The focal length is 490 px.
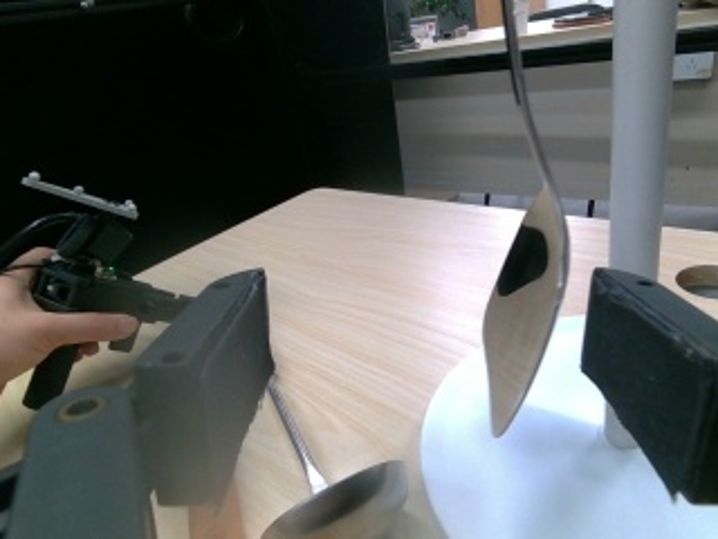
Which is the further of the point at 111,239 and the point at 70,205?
the point at 70,205

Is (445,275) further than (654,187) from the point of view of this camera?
Yes

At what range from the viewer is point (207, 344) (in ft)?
0.242

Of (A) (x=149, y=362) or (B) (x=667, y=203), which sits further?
(B) (x=667, y=203)

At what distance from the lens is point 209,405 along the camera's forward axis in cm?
7.2

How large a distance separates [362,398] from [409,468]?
0.215 ft

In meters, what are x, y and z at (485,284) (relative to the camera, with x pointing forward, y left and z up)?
(0.406, -0.107, -0.012)

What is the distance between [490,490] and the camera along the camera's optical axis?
22.6 cm

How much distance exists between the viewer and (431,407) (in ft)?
0.920

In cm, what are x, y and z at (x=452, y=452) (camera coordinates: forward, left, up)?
(25.1, -4.9, -9.5)

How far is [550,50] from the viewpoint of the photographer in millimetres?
981

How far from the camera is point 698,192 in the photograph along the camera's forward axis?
1245mm

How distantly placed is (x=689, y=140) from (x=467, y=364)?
125.0 cm

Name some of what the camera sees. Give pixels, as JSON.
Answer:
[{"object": "hanging spoon", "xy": [526, 313]}]

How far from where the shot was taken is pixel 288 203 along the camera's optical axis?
2.350 ft

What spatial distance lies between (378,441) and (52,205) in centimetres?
120.5

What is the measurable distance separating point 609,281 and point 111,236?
1.173 ft

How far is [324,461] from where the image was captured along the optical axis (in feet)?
0.913
